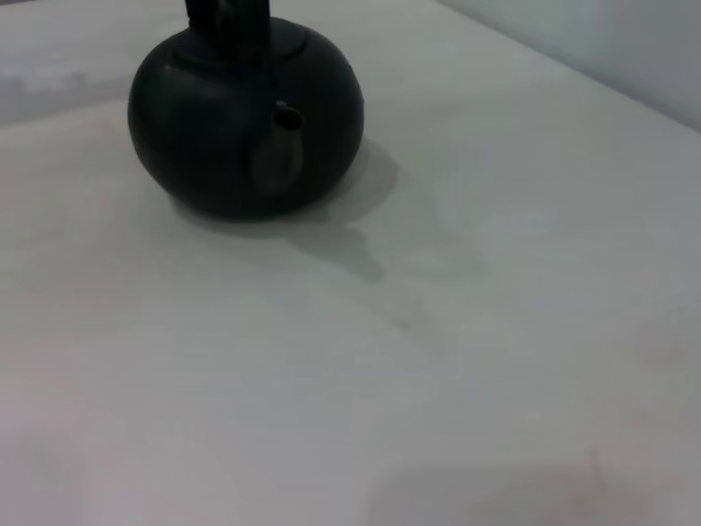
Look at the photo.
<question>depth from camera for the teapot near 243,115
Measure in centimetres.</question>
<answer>31.9 cm.</answer>
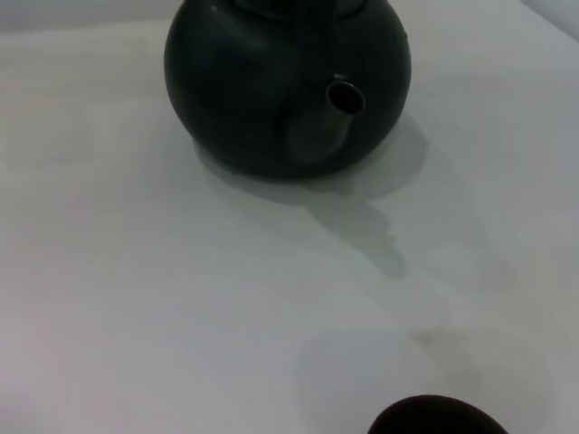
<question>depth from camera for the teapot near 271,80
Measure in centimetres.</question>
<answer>24.2 cm.</answer>
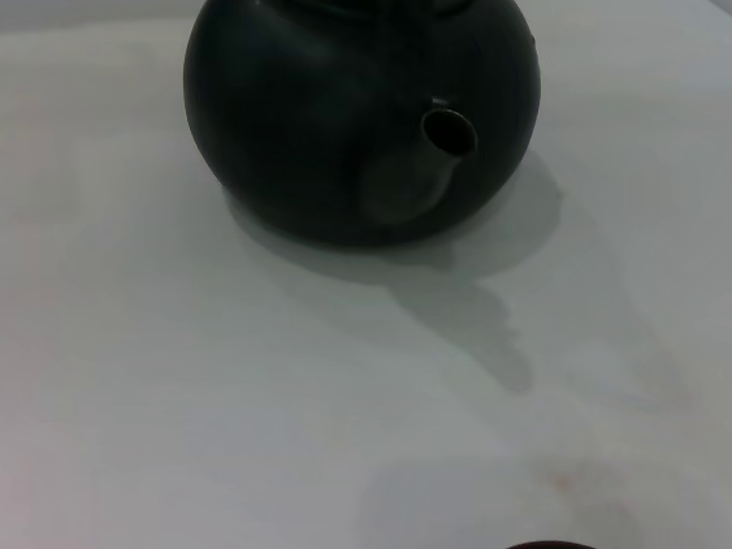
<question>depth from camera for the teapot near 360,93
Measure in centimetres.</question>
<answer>23.9 cm.</answer>
